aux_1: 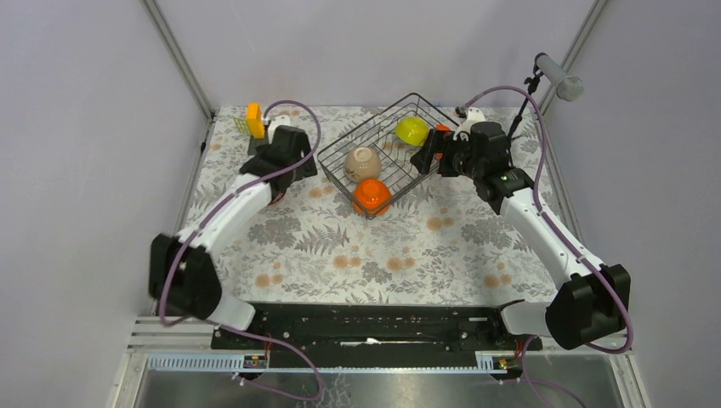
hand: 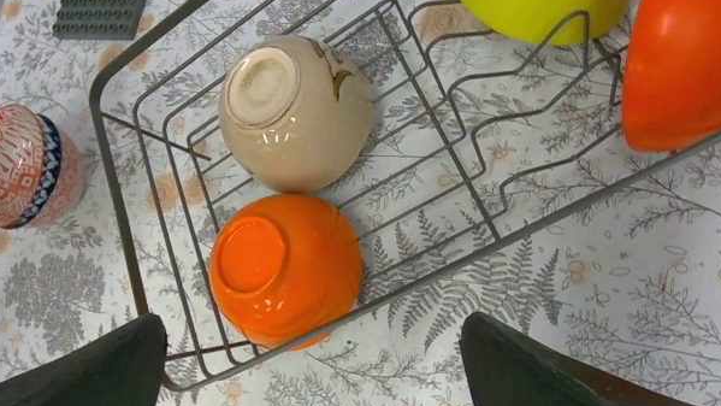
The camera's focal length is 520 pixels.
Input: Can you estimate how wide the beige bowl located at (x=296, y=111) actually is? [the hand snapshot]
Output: 10.7 centimeters
